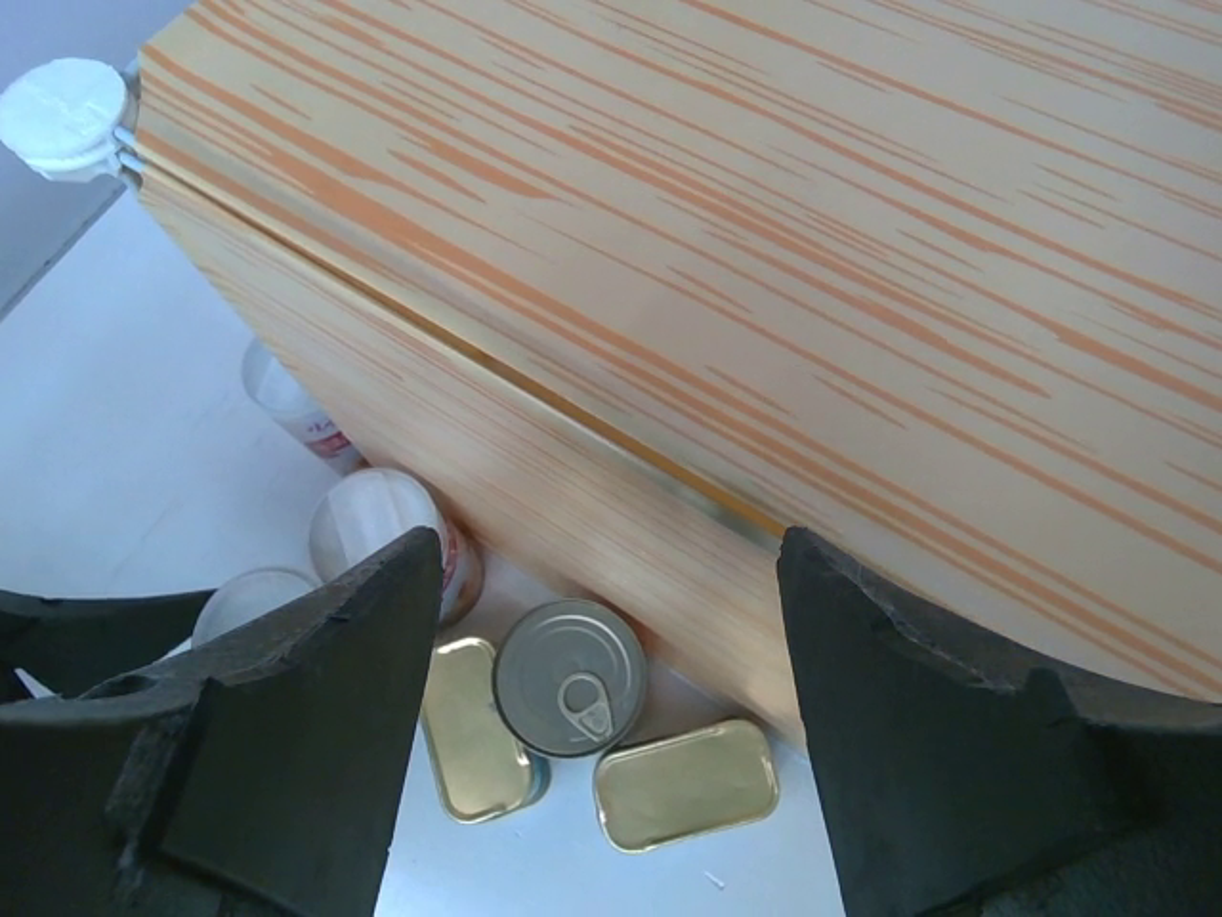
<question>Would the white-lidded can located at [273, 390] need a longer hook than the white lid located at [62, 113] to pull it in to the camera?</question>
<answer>Yes.</answer>
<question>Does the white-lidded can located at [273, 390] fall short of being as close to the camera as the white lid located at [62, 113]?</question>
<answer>Yes.</answer>
